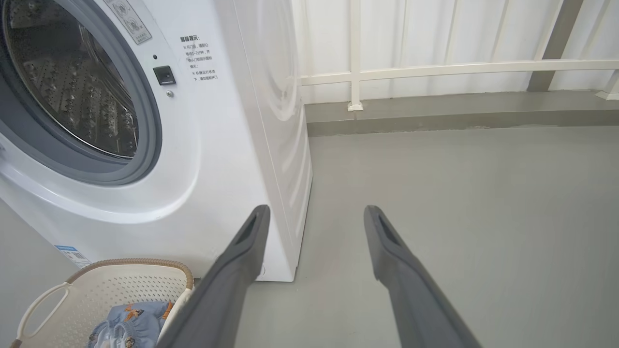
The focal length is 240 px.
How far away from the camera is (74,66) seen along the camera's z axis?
0.49 meters

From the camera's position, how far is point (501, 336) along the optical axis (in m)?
0.38

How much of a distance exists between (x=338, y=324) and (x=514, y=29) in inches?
46.06

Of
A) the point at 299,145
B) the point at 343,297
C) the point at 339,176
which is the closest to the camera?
the point at 343,297

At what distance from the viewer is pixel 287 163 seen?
18.41 inches

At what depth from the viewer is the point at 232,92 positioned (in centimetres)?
26.6

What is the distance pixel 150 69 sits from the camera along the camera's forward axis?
0.912ft

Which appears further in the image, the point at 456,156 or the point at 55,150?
the point at 456,156

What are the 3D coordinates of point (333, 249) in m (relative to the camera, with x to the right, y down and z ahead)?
(0.060, 0.187, 0.571)

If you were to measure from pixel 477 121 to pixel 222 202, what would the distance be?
1.00 meters

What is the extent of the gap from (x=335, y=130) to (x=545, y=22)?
2.871 ft

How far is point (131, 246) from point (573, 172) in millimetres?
1155

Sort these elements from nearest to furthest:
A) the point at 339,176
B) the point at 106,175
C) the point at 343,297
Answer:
the point at 106,175 < the point at 343,297 < the point at 339,176

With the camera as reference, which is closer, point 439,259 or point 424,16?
point 439,259

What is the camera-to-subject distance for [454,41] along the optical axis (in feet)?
2.98

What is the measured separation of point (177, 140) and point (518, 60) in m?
1.24

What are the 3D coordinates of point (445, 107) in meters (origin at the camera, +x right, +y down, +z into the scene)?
(0.575, -0.268, 1.000)

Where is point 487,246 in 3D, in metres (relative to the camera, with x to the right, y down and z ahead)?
(0.397, 0.168, 0.521)

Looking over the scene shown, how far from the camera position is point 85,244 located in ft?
1.63

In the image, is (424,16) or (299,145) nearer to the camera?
(299,145)

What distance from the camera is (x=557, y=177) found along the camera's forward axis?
65.6cm

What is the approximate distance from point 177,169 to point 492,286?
60.5cm

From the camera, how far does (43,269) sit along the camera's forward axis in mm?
627
